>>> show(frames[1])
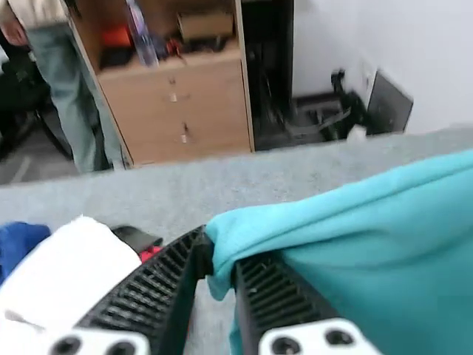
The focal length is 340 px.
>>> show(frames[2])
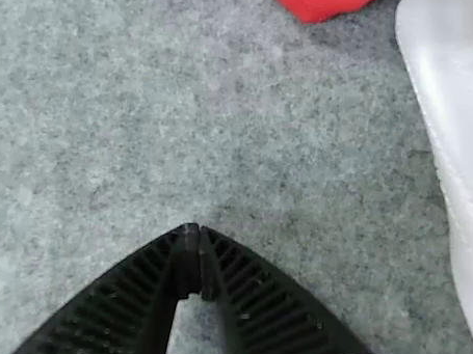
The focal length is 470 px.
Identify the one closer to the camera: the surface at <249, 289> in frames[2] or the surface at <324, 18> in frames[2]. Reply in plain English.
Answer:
Depth-wise, of the surface at <249, 289> in frames[2] and the surface at <324, 18> in frames[2], the nearer is the surface at <249, 289> in frames[2].
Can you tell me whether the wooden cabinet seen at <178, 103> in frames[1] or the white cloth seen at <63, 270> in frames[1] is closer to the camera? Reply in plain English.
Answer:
Looking at the wooden cabinet seen at <178, 103> in frames[1] and the white cloth seen at <63, 270> in frames[1], the camera sits closer to the white cloth.
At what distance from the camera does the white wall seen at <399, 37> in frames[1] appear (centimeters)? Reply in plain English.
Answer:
From the lens, the white wall seen at <399, 37> in frames[1] is about 123.9 centimeters away.
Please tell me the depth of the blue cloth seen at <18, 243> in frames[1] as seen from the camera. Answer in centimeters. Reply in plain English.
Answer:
From the lens, the blue cloth seen at <18, 243> in frames[1] is about 40.3 centimeters away.
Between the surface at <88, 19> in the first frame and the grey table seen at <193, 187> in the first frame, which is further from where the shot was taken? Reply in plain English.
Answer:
Measured from the camera, the farther of the grey table seen at <193, 187> in the first frame and the surface at <88, 19> in the first frame is the surface at <88, 19> in the first frame.
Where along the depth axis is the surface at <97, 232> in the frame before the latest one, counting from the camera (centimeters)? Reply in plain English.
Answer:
The camera sees the surface at <97, 232> in the frame before the latest one at a depth of 42.4 centimeters.
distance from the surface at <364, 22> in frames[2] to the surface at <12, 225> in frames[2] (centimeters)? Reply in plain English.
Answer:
Going straight from the surface at <364, 22> in frames[2] to the surface at <12, 225> in frames[2] covers 13.1 centimeters.
